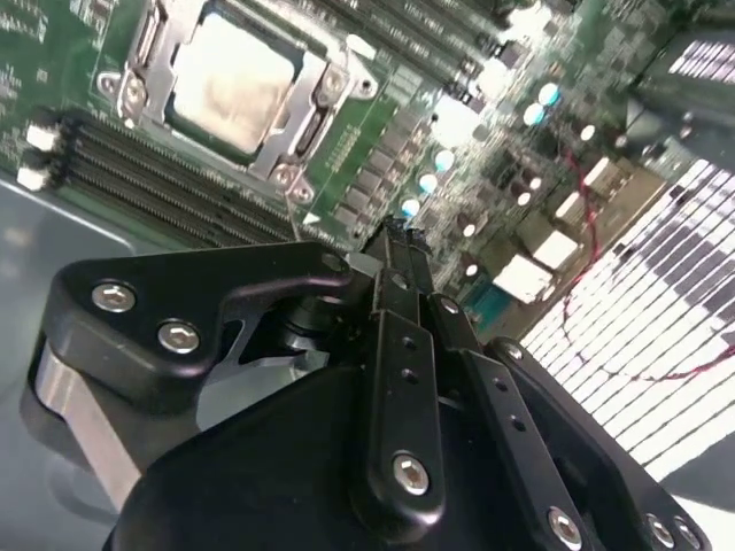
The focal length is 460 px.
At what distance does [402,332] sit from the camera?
9.4cm

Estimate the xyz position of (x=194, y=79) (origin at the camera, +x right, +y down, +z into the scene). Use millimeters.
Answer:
(-69, -78, 183)

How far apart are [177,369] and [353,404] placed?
30 mm

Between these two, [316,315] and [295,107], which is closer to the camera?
[316,315]

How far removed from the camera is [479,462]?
0.08 m

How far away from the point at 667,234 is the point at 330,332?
20.7 centimetres

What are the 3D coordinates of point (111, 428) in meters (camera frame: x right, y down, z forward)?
(-0.035, 0.022, 0.063)

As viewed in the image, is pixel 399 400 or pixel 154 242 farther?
pixel 154 242

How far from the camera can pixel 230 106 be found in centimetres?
18.8

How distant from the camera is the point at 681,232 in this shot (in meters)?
0.23

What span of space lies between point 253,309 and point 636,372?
10.27 inches

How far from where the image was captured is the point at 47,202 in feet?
0.69

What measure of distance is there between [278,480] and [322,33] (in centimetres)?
17.2

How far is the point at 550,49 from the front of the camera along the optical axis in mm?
183

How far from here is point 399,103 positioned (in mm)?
194

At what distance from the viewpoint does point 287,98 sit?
0.19m

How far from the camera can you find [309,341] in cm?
10.9

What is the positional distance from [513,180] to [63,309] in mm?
182

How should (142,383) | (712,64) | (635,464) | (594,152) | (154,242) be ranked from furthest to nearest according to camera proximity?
(154,242)
(594,152)
(712,64)
(635,464)
(142,383)

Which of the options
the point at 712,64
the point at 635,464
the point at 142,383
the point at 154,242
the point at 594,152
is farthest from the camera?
the point at 154,242

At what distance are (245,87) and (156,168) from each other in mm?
59

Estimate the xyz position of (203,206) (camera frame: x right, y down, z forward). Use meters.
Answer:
(-0.077, -0.032, 0.217)

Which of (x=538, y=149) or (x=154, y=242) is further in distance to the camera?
(x=154, y=242)
